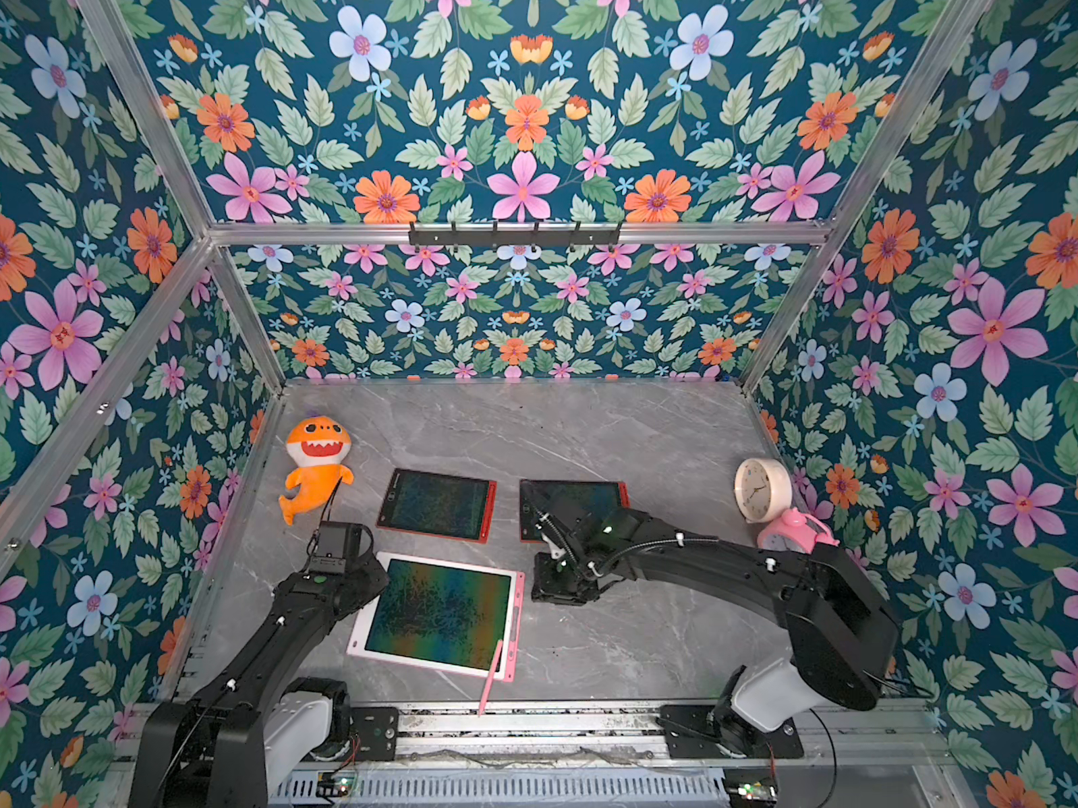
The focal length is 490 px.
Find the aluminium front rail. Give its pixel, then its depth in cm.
(429, 732), 76.6 cm
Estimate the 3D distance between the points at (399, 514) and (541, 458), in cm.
32.8
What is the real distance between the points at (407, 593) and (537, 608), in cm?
23.6
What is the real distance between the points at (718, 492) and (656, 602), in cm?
29.1
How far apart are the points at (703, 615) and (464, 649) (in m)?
0.423
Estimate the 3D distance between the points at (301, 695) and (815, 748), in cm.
75.0
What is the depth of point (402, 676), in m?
0.809
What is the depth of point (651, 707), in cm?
78.4
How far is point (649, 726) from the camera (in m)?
0.763
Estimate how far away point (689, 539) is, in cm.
55.0
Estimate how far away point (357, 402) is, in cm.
120.3
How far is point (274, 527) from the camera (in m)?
0.981
